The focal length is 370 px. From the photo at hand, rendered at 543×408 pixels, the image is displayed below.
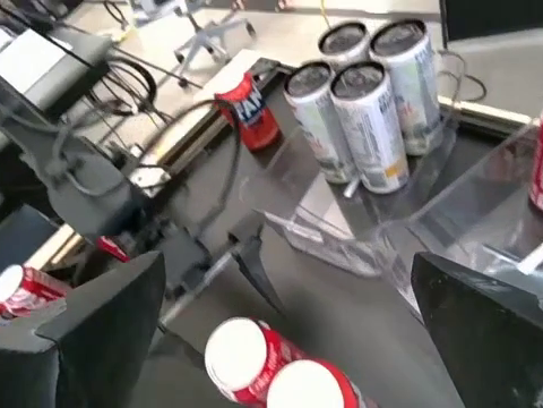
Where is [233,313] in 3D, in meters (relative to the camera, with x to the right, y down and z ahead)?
(-0.048, 0.137, 0.457)

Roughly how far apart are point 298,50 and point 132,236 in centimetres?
229.4

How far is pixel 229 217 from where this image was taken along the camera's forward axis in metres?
0.556

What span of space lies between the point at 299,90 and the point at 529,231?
27.3cm

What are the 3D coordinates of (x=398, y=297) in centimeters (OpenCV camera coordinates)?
(13.3, 9.8, 39.0)

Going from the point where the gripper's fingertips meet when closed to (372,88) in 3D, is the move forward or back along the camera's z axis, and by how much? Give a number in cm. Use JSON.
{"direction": "forward", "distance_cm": 24.3}

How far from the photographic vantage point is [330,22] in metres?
2.400

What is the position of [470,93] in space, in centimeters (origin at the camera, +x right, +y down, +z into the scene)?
(83.6, -46.6, 158.7)

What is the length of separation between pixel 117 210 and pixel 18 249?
2.307 feet

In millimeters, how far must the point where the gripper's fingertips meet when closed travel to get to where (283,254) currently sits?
372

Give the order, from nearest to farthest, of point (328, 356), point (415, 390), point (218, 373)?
point (218, 373)
point (415, 390)
point (328, 356)

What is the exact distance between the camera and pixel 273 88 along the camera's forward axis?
697 millimetres

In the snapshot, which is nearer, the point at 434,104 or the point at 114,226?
the point at 114,226

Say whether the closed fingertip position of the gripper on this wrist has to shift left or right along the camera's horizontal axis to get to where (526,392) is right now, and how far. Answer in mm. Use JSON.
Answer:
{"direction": "right", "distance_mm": 42}

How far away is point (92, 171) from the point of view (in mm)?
299

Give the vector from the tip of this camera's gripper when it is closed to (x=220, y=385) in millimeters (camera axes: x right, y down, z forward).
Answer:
(-46, 123, 174)

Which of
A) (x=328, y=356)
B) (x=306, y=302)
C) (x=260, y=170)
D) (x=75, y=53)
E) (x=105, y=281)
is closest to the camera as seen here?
(x=105, y=281)

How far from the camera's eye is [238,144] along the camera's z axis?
2.042 feet

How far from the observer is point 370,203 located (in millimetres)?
468

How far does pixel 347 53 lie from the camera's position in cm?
39.8

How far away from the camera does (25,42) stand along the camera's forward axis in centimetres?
103.6

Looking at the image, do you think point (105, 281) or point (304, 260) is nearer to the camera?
point (105, 281)

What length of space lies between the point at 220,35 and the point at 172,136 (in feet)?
8.101

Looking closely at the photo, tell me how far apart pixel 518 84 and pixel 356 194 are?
1.429 m

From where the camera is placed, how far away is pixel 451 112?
0.463m

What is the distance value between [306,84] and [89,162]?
232 mm

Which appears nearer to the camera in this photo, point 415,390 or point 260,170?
point 415,390
